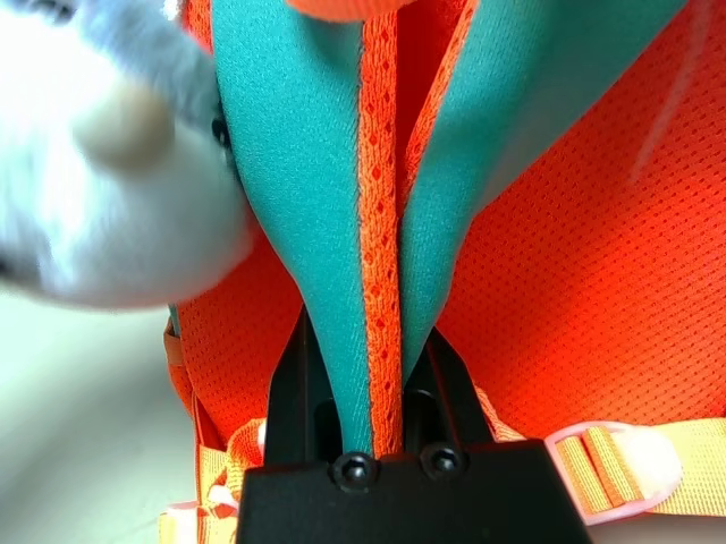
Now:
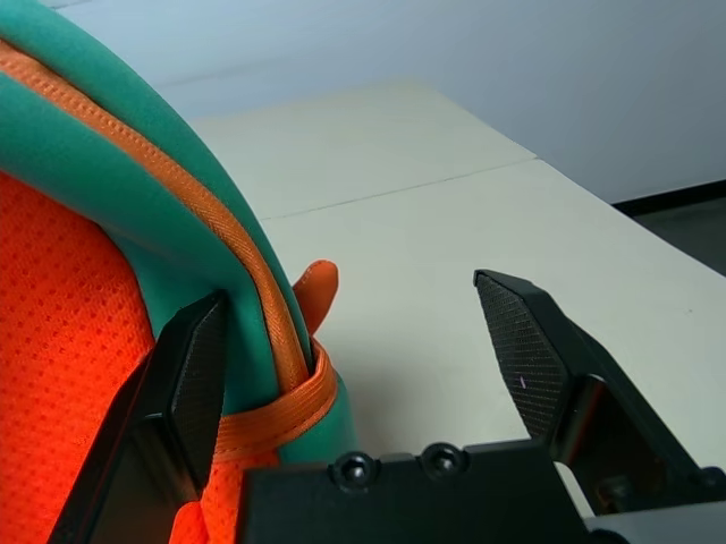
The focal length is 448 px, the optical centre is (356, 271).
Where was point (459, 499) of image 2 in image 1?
on the gripper
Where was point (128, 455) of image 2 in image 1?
on the gripper
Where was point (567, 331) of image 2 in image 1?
on the gripper
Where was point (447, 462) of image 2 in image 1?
on the gripper
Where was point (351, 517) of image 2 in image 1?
on the gripper
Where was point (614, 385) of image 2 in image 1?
on the gripper
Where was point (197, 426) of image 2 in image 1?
on the gripper
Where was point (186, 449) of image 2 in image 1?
on the gripper
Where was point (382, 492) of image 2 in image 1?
on the gripper
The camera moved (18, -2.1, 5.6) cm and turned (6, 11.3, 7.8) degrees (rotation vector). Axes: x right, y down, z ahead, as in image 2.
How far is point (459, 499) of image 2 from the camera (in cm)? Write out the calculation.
In image 1: it moves with the camera, so can't triangulate
Depth ≈ 6.0 cm
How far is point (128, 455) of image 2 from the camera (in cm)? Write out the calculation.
In image 1: it moves with the camera, so can't triangulate
Depth ≈ 7.3 cm
